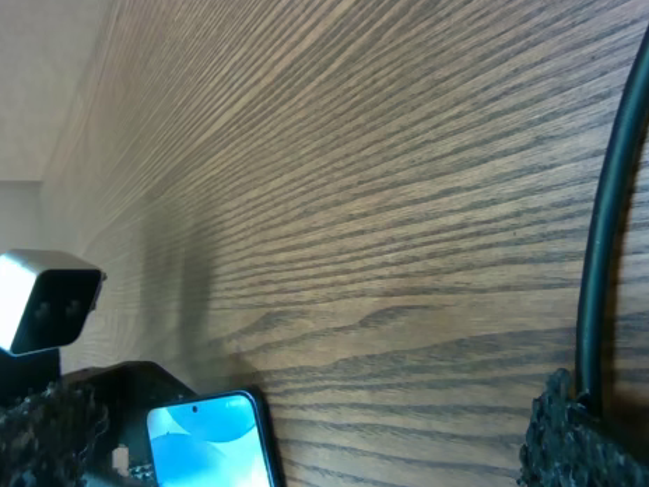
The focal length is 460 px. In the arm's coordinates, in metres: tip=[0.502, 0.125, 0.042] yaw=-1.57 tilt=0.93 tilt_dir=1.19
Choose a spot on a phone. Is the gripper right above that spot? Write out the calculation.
Phone: at (214, 456)
Going straight down, the gripper lands at: (461, 355)
Error right in the picture ≈ -0.125 m
Error up in the picture ≈ -0.087 m
Picture right, in the arm's axes = (cos(yaw), sin(yaw)) = (cos(-1.57), sin(-1.57)) = (0.001, -1.000)
Picture up, in the arm's axes = (-sin(yaw), cos(yaw)) = (1.000, 0.001)
Move = error right * picture right + error up * picture up = -0.125 * (0.001, -1.000) + (-0.087) * (1.000, 0.001) = (-0.087, 0.125) m
New position = tip + move = (0.502, 0.125) + (-0.087, 0.125) = (0.415, 0.250) m
Length of the move = sqrt((-0.087)^2 + 0.125^2) = 0.152 m
Lined up (within 0.02 m)? 0.152 >= 0.02, so no
